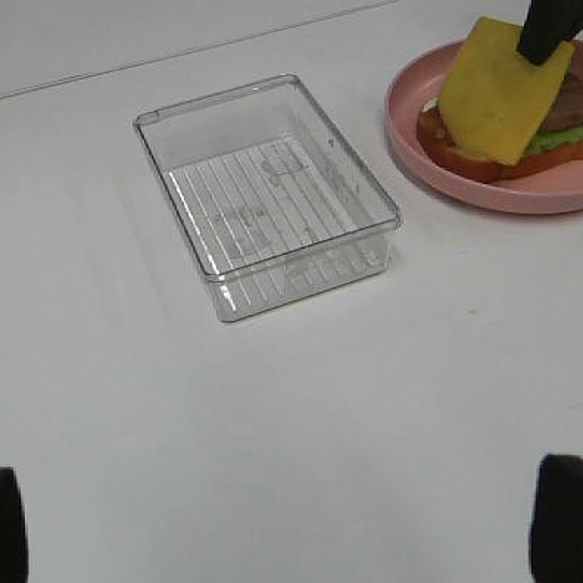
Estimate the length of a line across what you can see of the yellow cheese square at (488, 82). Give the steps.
Real size ≈ 7.9 cm
Opposite edges: (450, 65), (548, 109)
Apparent size = √((548 − 450)² + (109 − 65)²) = 107 px
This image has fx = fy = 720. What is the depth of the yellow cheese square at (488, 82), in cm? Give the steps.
Depth = focal length × real size / apparent size = 720 × 7.9 / 107 = 53.2 cm
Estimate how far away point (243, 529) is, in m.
0.378
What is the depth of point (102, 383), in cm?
44.6
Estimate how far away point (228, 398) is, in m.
0.433
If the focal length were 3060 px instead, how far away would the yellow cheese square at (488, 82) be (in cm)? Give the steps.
Depth = focal length × real size / apparent size = 3060 × 7.9 / 107 = 225.9 cm
